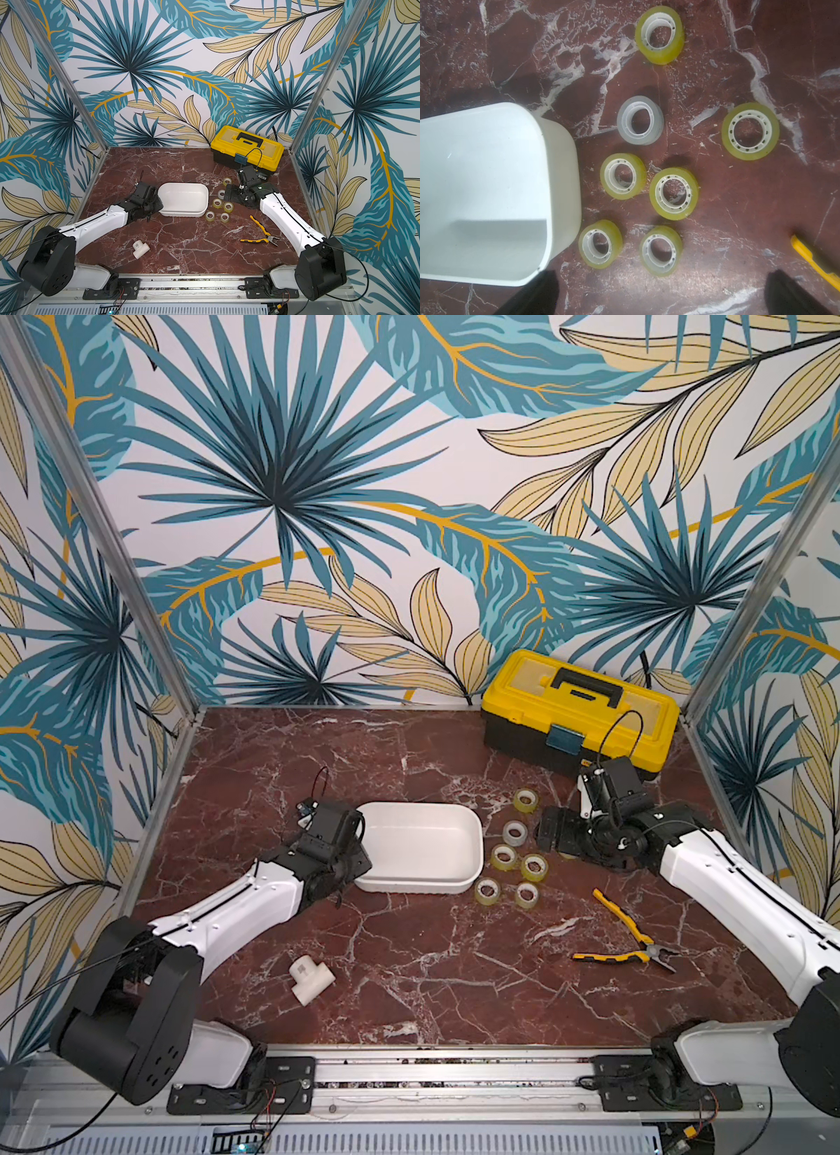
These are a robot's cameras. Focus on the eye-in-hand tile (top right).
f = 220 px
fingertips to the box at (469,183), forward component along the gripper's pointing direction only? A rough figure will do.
approximately 198mm
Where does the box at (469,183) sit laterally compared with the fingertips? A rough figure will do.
left 272mm
